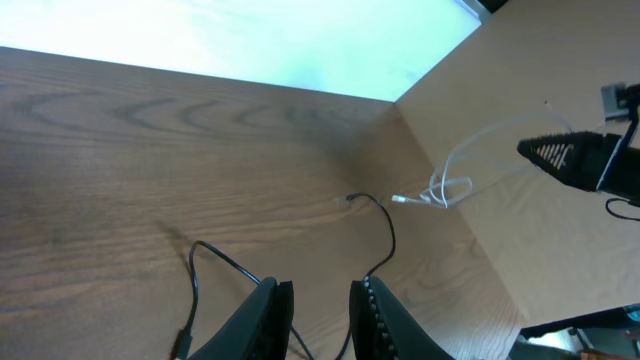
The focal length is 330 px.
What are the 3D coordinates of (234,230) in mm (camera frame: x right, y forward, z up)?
(-134, 497, -77)

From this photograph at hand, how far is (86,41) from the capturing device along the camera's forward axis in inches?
18.27

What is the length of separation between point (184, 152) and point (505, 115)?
33.87 inches

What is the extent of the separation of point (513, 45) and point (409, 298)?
742 millimetres

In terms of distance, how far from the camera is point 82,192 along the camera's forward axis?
391 mm

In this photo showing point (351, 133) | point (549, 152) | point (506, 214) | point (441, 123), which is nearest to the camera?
point (549, 152)

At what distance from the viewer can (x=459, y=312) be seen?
2.486ft

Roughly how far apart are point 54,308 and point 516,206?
103.0cm

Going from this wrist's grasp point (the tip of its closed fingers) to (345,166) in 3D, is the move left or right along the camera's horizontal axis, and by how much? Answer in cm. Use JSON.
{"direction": "right", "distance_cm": 5.5}

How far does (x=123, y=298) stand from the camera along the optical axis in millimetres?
363

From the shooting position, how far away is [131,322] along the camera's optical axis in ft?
1.17

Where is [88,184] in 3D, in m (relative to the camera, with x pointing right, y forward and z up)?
(-0.291, 0.400, -0.005)

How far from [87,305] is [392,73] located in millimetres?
898

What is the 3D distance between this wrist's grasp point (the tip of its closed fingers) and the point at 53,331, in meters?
0.36

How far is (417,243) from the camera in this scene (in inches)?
31.23

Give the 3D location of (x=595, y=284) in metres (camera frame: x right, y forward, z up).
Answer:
(0.704, 0.828, -0.268)

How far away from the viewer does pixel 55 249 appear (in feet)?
1.14

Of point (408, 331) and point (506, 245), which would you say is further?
point (506, 245)

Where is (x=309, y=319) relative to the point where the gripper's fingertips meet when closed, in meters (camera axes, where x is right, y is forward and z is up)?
(-0.019, 0.404, -0.180)

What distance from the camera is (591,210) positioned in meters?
0.82

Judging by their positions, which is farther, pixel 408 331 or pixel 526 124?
pixel 526 124

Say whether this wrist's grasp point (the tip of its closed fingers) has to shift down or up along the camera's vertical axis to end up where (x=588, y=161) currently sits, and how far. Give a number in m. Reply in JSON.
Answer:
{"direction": "up", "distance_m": 0.056}

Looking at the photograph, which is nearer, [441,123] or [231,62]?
[231,62]

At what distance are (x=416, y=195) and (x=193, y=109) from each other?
624 mm

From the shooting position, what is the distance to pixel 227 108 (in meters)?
0.62

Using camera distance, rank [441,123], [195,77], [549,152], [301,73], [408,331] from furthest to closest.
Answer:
[441,123] > [301,73] > [195,77] > [549,152] > [408,331]

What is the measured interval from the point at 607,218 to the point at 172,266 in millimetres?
979
